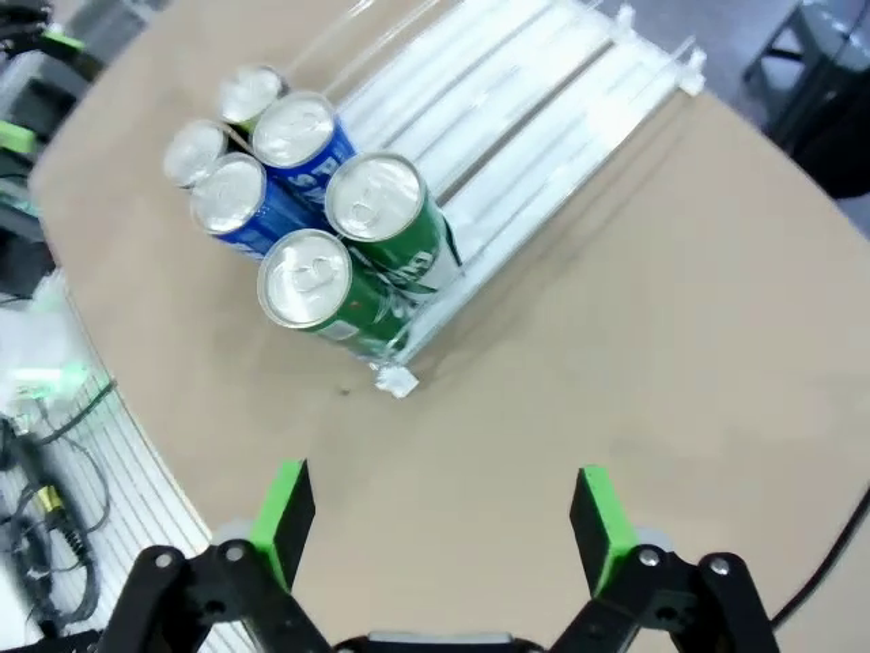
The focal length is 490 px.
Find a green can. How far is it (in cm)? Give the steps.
Location: (318, 291)
Endpoints: (320, 336), (351, 257)
Size in pixels = √((351 − 320)² + (336 − 257)²) = 85 px
Physical size ≈ 4.4 cm
Distance from the camera = focal length × physical size ÷ size in pixels = 490 × 4.4 ÷ 85 = 25.4 cm
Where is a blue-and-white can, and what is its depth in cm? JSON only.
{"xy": [301, 142], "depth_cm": 25.5}
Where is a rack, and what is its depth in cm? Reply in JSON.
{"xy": [509, 101], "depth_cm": 37.9}
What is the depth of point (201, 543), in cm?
53.4
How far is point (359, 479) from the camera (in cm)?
36.4
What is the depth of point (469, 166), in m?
0.378
